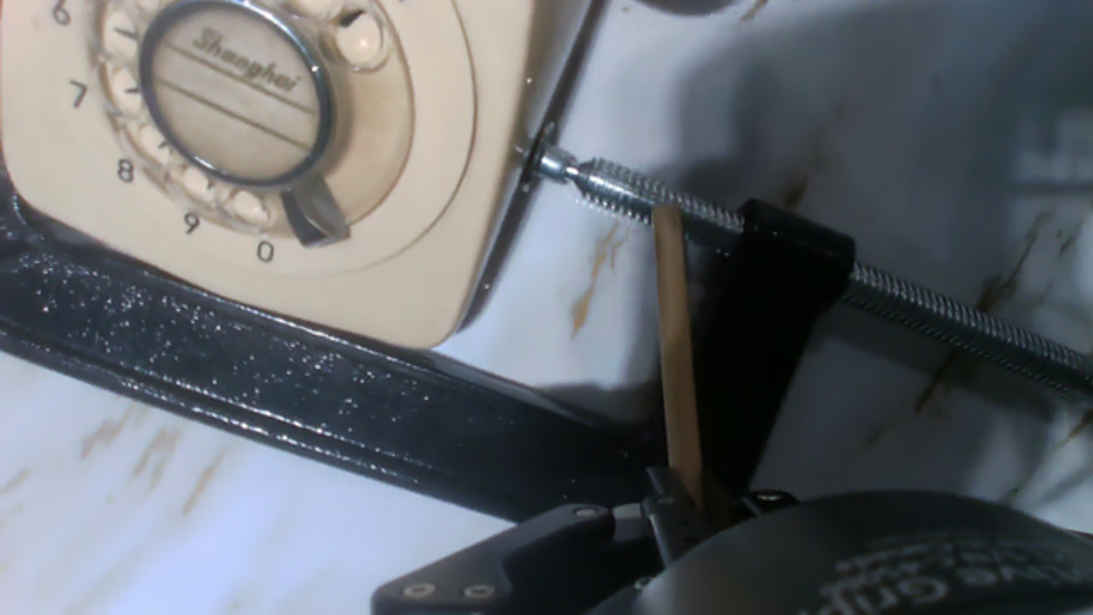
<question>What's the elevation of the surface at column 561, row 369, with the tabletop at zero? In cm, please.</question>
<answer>~0.0 cm</answer>
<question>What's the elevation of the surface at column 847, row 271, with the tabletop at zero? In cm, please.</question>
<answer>~2.9 cm</answer>
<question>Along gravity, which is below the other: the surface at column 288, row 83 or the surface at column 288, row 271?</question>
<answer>The surface at column 288, row 271</answer>
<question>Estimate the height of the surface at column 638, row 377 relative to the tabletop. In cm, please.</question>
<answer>~0.0 cm</answer>
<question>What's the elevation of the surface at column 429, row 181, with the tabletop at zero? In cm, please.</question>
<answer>~7.1 cm</answer>
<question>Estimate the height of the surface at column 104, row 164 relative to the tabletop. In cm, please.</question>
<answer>~5.7 cm</answer>
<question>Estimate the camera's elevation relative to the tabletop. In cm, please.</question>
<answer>~27.7 cm</answer>
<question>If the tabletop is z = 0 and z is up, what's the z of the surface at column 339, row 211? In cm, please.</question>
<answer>~6.5 cm</answer>
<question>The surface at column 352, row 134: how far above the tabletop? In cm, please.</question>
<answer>~7.7 cm</answer>
